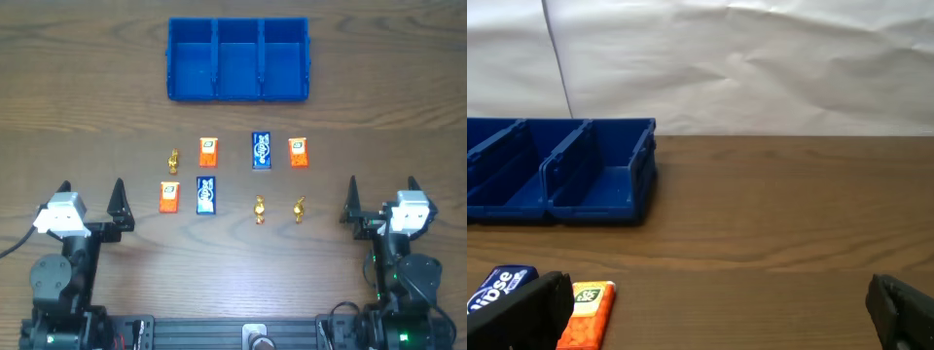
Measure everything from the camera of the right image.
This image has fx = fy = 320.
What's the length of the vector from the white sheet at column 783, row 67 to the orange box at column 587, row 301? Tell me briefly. Roughly 46.5 cm in a straight line.
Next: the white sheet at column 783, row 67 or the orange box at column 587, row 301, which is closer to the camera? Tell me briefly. Should be the orange box.
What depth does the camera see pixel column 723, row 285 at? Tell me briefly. Its depth is about 30.0 cm.
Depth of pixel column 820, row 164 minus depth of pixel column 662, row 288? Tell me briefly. By about 19.8 cm.
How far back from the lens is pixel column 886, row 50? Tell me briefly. I'd estimate 51.7 cm.
